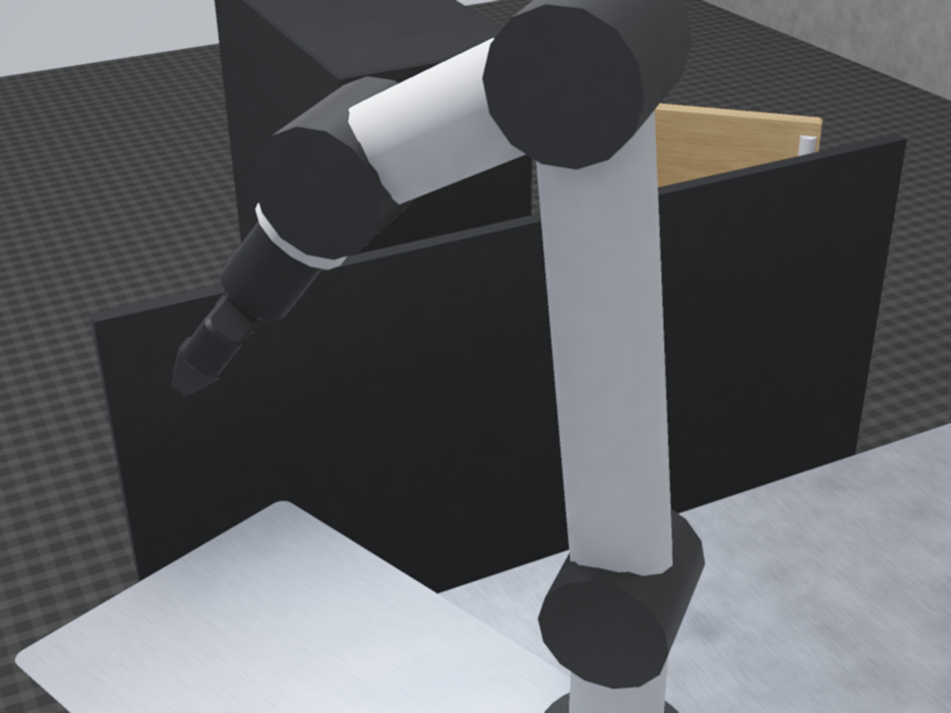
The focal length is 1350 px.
Q: How far off is the surface at <571, 696> from the surface at <540, 600> (m)? Tell me briefly.
A: The surface at <571, 696> lies at a distance from the surface at <540, 600> of about 0.24 m.
Q: How far off is the surface at <537, 589> from the surface at <623, 502> (m)? Tell me briefly.
A: The surface at <537, 589> lies at a distance from the surface at <623, 502> of about 0.41 m.
Q: How far off is the surface at <775, 605> from the surface at <547, 658> (m)? Tell me briefly.
A: The surface at <775, 605> lies at a distance from the surface at <547, 658> of about 0.24 m.
Q: The surface at <599, 698> is how far from the camera (m)? Tell me briefly.
A: The surface at <599, 698> has a depth from the camera of 1.06 m.
Q: does the surface at <547, 658> exceed 3 m in distance from the camera
Answer yes or no.
A: no
Q: Checking: how far is the surface at <571, 696> from my camera right now (m)? Tell me briefly.
A: Relative to the camera, the surface at <571, 696> sits at a depth of 1.10 m.
